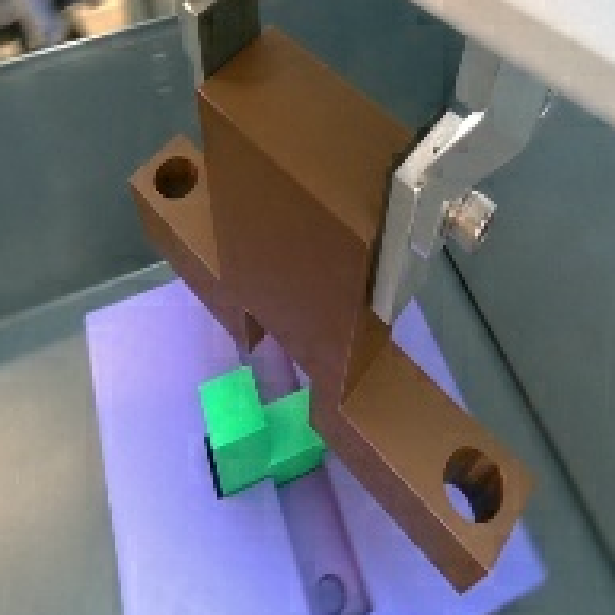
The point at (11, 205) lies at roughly 0.36 m from the camera.
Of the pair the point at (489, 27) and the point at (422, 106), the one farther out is the point at (422, 106).
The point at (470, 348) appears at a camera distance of 0.41 m.
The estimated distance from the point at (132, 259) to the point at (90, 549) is 0.18 m.
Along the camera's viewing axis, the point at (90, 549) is 0.33 m out.
